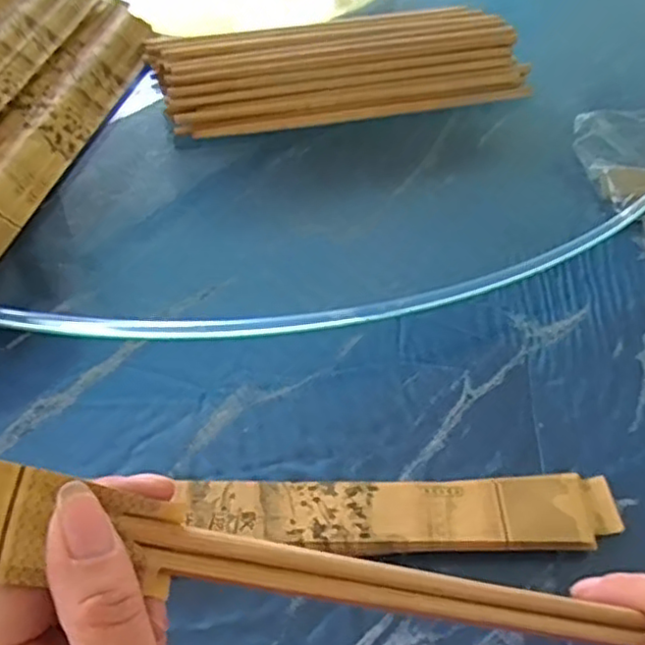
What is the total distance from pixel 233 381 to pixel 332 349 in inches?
2.49

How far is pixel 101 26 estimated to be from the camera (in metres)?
0.502

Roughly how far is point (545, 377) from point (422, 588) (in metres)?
0.227

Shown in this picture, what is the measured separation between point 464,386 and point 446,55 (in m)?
0.259

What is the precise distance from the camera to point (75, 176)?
43.6 centimetres

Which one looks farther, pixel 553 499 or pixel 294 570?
pixel 553 499

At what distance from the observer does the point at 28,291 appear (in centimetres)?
39.1

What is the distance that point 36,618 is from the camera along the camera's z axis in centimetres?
17.2

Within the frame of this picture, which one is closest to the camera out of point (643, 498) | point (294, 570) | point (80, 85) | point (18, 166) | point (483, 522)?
point (294, 570)

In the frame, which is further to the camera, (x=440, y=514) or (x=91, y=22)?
(x=91, y=22)

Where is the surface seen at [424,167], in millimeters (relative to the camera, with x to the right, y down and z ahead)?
(76, -115, 507)

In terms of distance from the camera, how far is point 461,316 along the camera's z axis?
43.1 cm

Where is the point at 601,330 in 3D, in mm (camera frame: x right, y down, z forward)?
(178, 5, 437)

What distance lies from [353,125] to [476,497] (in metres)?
0.278

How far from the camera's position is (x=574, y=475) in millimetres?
361

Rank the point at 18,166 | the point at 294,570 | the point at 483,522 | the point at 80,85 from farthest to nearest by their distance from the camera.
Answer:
the point at 80,85 > the point at 18,166 > the point at 483,522 > the point at 294,570

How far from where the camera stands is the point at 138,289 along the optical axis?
0.415m

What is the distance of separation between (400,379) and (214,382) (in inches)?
4.24

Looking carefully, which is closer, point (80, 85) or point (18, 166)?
point (18, 166)

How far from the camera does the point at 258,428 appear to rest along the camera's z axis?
1.223 feet

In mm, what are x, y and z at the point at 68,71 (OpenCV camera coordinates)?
(-173, -171, 462)

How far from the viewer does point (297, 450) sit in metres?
0.367

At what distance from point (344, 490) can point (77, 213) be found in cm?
23.8
